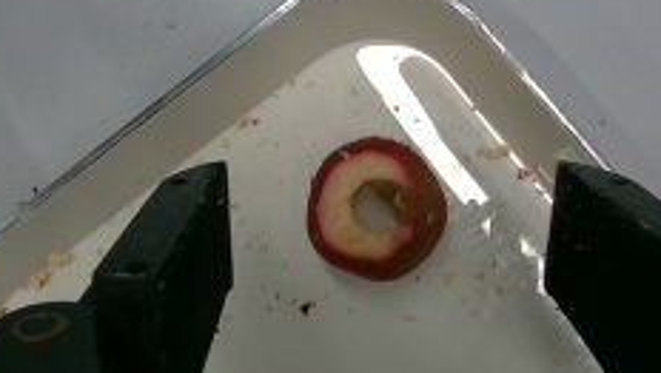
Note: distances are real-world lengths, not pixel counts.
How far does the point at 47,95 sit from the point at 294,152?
2.65 inches

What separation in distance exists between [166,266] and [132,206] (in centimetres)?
8.3

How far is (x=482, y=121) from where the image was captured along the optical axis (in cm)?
14.0

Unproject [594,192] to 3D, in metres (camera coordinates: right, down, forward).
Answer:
(0.037, 0.001, 0.086)

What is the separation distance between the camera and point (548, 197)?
0.446 feet

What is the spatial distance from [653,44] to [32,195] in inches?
6.04

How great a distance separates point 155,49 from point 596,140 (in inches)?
4.27

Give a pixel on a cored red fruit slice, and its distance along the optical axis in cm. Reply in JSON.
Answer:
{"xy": [377, 209], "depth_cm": 12.4}

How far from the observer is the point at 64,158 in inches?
6.12

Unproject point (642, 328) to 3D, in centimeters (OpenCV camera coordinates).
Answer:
(3.8, 1.7, 7.6)

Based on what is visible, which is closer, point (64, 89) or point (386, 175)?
point (386, 175)

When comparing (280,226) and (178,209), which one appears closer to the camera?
(178,209)

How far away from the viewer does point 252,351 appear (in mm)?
141

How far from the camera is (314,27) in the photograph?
0.14m

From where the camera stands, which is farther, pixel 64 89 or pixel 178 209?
pixel 64 89

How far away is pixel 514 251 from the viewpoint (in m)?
0.14

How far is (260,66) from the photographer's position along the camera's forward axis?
140mm

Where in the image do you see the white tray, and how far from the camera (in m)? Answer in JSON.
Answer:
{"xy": [160, 126], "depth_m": 0.136}

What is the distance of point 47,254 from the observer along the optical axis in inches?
5.80
